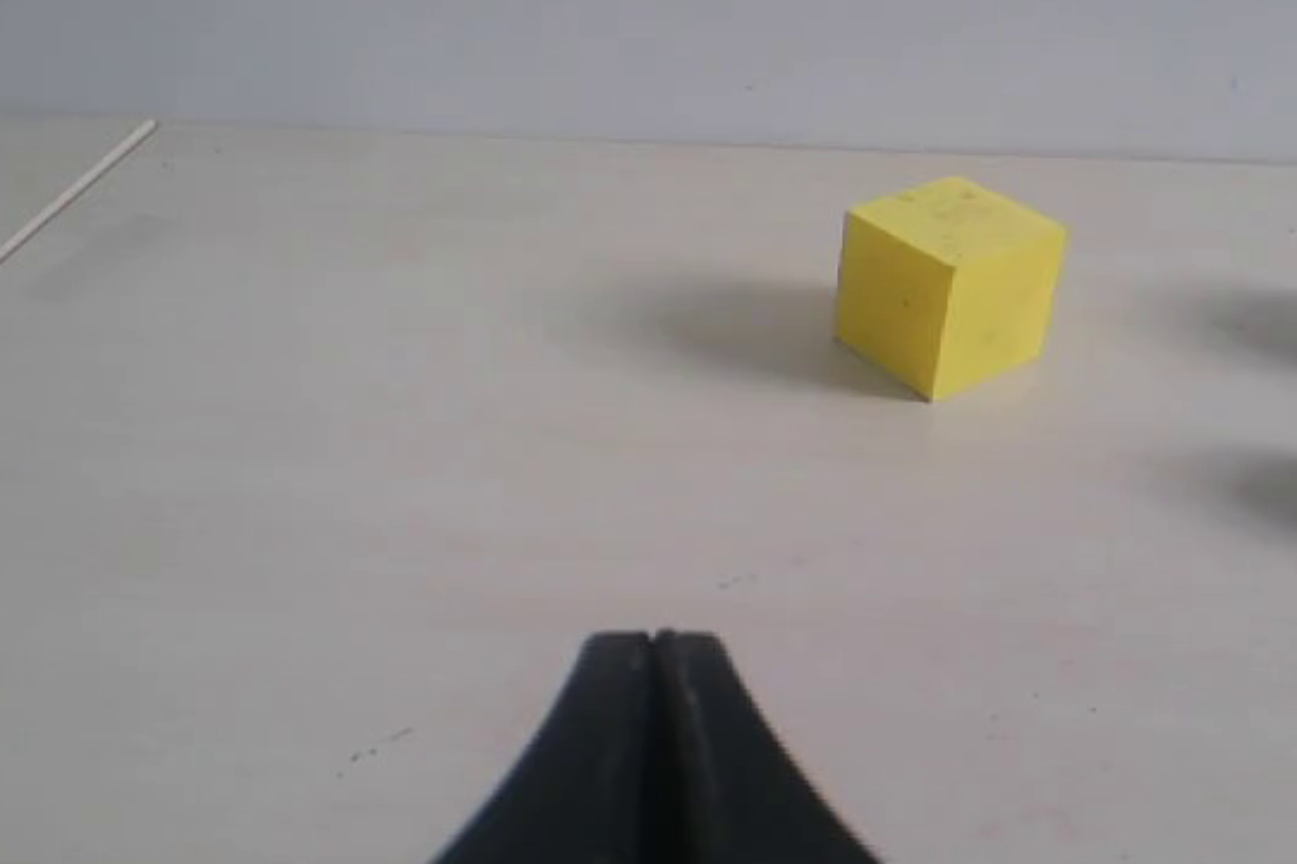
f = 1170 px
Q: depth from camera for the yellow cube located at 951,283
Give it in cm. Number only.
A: 42.6
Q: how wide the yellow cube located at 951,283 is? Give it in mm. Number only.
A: 86
